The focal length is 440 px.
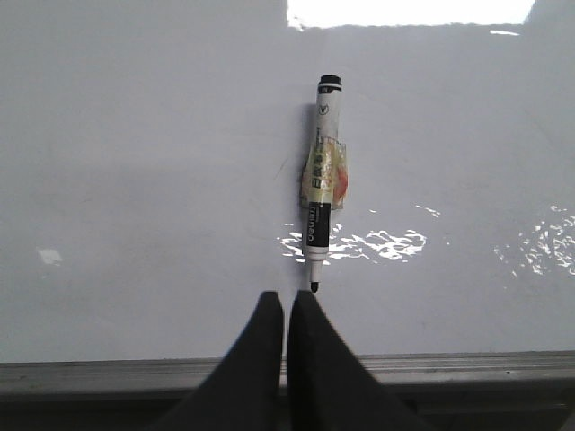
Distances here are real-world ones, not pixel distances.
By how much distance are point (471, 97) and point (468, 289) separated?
0.435 ft

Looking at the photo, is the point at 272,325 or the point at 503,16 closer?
the point at 272,325

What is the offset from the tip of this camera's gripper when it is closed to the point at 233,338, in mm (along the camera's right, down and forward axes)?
(-35, 59, 173)

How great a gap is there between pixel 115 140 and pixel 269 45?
0.120 meters

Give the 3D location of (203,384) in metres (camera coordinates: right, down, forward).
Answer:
(-0.014, 0.031, 0.073)

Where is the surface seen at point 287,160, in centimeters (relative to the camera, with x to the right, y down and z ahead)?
(0.0, -2.5, 29.7)

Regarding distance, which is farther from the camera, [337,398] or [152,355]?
[152,355]

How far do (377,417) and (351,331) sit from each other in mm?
244

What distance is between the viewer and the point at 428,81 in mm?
307

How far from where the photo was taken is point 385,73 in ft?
0.998

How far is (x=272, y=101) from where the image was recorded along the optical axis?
0.298 meters

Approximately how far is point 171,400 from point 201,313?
56 mm

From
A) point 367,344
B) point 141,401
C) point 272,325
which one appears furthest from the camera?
point 367,344

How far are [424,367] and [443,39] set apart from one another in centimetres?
22.4

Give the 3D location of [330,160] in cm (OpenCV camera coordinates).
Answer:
(2.6, -2.3, 27.2)

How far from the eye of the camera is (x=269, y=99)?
0.298m

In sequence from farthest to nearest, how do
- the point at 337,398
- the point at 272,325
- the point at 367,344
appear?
1. the point at 367,344
2. the point at 272,325
3. the point at 337,398

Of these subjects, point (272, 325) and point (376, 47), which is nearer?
point (272, 325)

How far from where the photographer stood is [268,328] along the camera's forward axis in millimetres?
91

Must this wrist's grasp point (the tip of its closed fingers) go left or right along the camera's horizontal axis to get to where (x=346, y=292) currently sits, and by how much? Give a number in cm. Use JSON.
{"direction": "right", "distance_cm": 4.0}

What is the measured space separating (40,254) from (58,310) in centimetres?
3.7

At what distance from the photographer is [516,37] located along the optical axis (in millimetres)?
311

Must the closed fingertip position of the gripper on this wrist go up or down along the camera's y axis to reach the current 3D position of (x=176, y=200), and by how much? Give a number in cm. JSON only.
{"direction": "up", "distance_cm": 3.1}

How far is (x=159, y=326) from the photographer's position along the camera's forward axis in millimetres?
286

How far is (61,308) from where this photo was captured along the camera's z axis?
28.1cm

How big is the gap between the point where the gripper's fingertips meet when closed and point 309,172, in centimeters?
16.9

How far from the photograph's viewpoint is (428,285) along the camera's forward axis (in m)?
0.304
